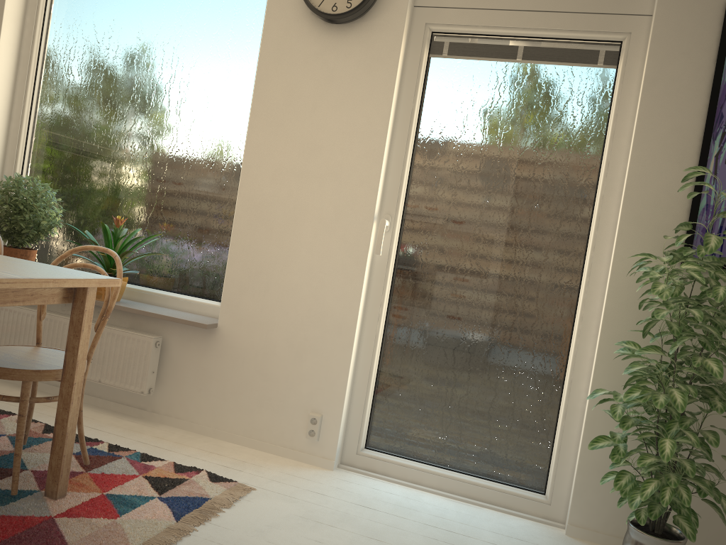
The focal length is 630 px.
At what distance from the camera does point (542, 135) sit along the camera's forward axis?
2.64 meters

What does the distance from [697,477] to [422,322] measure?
1.19m

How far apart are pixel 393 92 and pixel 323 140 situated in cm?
37

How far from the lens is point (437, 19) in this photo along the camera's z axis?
108 inches

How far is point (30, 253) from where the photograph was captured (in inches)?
128

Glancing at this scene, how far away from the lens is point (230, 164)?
314cm

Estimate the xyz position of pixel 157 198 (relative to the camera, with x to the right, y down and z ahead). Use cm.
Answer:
(-106, -36, 326)

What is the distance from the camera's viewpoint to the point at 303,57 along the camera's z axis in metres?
2.84

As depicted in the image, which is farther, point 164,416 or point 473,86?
point 164,416

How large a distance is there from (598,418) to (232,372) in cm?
160

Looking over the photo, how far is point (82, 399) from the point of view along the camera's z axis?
7.67 ft

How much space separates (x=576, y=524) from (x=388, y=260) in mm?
1307

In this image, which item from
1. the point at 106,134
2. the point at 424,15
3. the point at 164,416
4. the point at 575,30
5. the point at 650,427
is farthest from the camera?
the point at 106,134

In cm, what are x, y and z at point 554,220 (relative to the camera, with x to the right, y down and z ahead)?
(80, -20, 262)

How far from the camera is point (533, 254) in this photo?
264 centimetres

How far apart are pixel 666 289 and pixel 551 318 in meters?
0.72

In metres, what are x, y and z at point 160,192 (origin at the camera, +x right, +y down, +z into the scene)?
(-1.05, -0.39, 3.25)

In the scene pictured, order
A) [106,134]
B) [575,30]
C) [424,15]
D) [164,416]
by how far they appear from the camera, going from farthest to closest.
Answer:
[106,134], [164,416], [424,15], [575,30]

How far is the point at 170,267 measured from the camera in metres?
3.23

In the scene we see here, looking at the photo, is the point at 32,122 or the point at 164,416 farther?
the point at 32,122

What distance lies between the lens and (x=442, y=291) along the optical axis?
2.75 meters

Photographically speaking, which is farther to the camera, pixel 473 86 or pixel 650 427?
pixel 473 86

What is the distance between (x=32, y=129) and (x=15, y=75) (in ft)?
1.02
